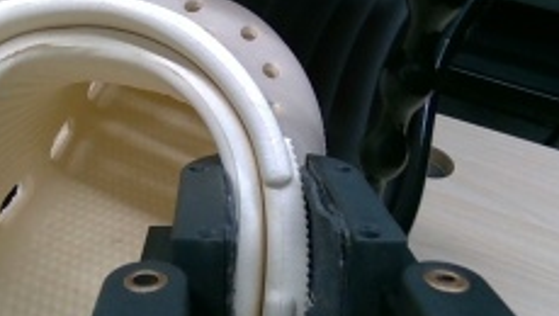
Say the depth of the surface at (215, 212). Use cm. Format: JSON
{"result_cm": 8.2}
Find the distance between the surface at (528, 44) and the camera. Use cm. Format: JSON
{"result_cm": 120.5}
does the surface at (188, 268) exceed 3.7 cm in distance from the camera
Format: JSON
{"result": true}
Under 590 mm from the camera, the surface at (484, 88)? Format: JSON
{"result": false}
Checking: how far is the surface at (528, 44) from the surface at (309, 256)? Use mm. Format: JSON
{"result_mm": 1258}
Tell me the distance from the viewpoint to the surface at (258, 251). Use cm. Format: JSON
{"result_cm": 9.1}
